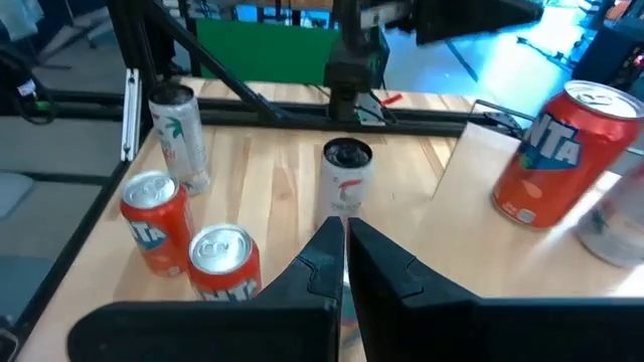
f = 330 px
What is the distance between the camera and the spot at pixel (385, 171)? 0.576 m
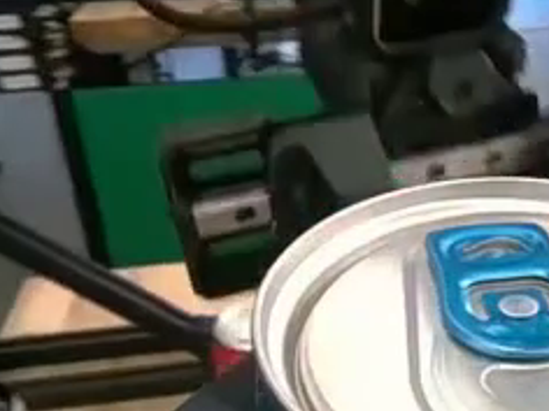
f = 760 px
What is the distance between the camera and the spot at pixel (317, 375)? 0.069 m
